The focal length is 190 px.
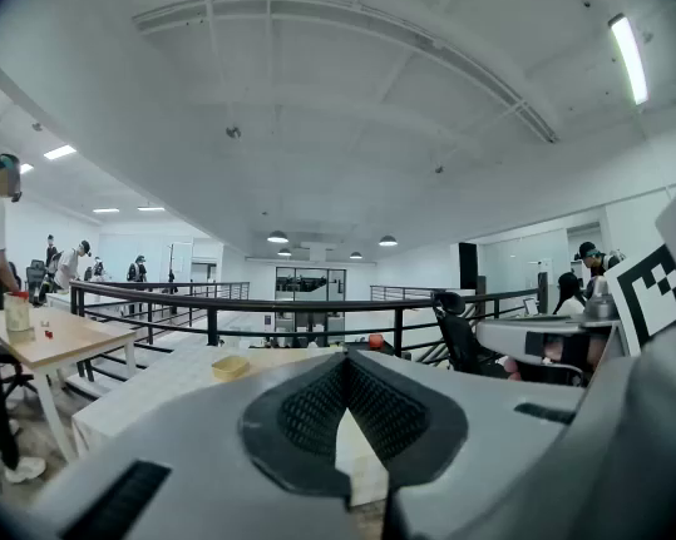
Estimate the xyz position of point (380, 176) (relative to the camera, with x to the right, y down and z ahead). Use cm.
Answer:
(91.2, -201.5, 372.3)

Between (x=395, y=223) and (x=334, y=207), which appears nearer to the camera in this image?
(x=334, y=207)

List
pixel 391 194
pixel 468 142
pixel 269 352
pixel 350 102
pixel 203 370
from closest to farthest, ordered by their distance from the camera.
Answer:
1. pixel 203 370
2. pixel 269 352
3. pixel 350 102
4. pixel 468 142
5. pixel 391 194

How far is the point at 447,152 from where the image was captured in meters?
2.825

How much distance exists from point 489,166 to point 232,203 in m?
5.729

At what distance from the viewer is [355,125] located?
250.9 centimetres

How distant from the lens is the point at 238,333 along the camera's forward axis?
1.214 meters

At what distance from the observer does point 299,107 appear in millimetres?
2130

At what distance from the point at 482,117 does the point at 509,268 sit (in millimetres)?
3867

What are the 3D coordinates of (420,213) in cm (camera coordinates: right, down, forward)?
(233.9, -158.4, 494.6)

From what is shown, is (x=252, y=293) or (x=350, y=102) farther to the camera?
(x=252, y=293)

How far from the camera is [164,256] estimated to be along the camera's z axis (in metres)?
3.807

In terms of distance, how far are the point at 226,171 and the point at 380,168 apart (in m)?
3.079

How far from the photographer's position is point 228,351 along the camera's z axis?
3.034 ft

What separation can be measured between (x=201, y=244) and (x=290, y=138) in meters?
4.315

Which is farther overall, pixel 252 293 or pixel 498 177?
pixel 252 293

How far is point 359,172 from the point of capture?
11.946ft

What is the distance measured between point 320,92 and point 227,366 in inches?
119.87

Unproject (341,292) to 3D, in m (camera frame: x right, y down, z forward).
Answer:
(0.155, 0.942, 7.840)

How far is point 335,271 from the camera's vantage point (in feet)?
25.790

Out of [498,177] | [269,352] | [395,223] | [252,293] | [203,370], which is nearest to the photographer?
[203,370]

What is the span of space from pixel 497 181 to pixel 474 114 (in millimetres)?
1583

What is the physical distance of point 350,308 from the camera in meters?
1.374
